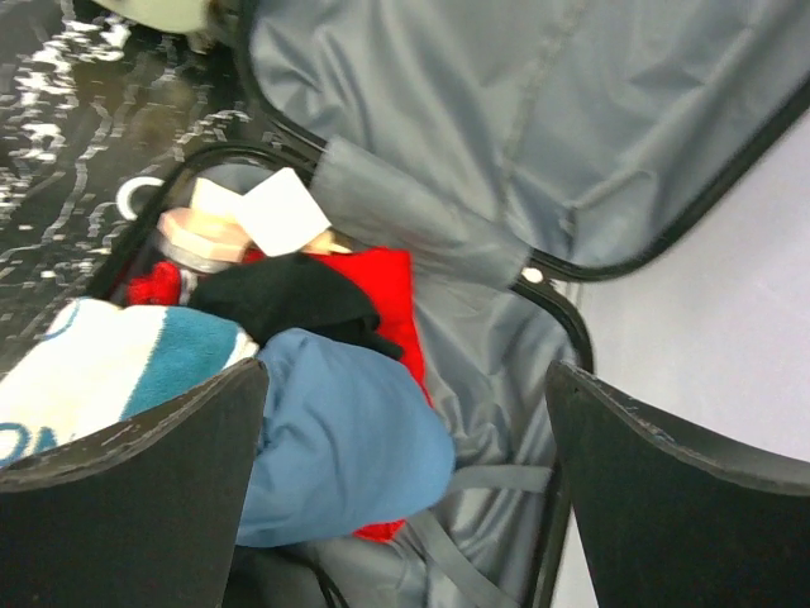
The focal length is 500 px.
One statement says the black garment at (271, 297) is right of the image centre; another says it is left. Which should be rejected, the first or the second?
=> the first
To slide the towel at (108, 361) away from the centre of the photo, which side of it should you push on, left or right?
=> right
